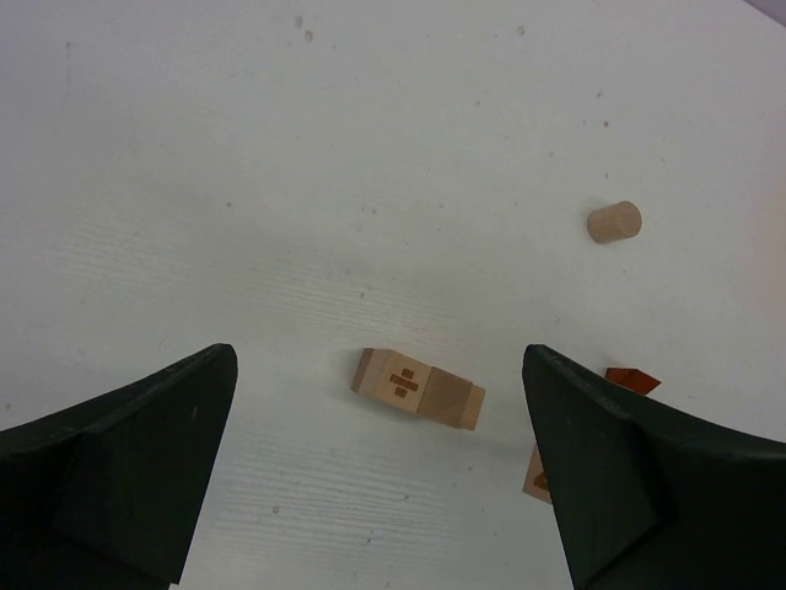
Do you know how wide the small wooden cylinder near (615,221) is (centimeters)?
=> The small wooden cylinder near (615,221): about 2.9 centimeters.
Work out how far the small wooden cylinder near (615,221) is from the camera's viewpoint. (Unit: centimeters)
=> Close to 37.9 centimeters.
